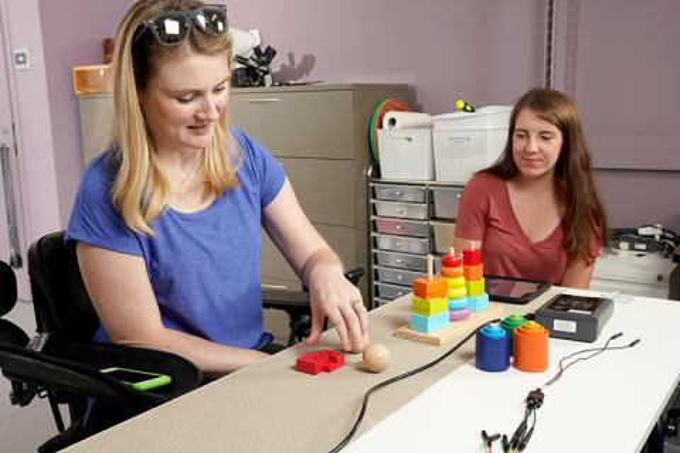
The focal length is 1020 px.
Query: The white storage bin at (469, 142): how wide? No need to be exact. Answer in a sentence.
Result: In reality, the white storage bin at (469, 142) is 0.2 m wide.
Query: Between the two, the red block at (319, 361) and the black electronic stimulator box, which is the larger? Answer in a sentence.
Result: When the red block at (319, 361) is compared to the black electronic stimulator box, the one with the greater longest dimension is the black electronic stimulator box.
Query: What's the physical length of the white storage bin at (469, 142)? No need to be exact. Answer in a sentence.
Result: The physical length of the white storage bin at (469, 142) comes to roughly 0.3 m.
